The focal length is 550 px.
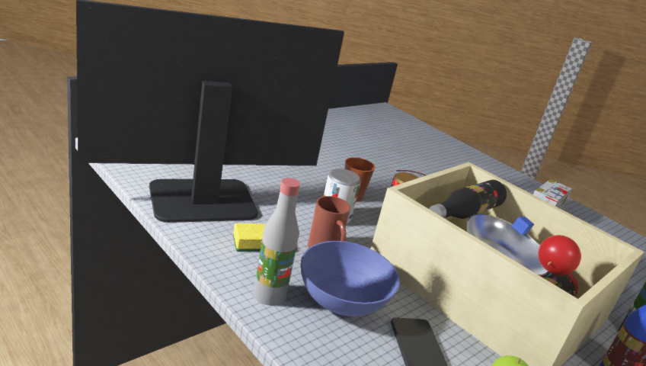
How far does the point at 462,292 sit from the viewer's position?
998mm

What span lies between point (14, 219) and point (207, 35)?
1838 mm

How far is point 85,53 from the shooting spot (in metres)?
0.99

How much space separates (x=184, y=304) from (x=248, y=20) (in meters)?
1.18

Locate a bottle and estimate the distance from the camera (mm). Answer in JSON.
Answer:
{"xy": [471, 200], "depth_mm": 1097}

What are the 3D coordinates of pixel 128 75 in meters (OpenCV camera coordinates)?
(-0.365, -0.202, 1.034)

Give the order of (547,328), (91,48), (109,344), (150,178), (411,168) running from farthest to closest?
1. (109,344)
2. (411,168)
3. (150,178)
4. (91,48)
5. (547,328)

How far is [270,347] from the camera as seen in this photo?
87.8 cm

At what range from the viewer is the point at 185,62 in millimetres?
1059

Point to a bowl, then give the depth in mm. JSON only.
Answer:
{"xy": [506, 240], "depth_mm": 1137}

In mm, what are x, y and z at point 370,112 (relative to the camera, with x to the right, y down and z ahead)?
(171, -253, 1979)

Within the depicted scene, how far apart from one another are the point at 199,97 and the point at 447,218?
0.63 m

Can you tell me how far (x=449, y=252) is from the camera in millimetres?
1001

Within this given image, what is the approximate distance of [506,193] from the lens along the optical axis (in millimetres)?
1211

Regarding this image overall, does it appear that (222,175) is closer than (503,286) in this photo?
No

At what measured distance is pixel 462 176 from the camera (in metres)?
1.26

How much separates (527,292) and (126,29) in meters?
0.83

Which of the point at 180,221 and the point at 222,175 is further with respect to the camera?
the point at 222,175

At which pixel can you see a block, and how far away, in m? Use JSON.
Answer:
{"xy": [522, 225], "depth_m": 1.116}

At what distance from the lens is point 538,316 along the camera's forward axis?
2.948 feet
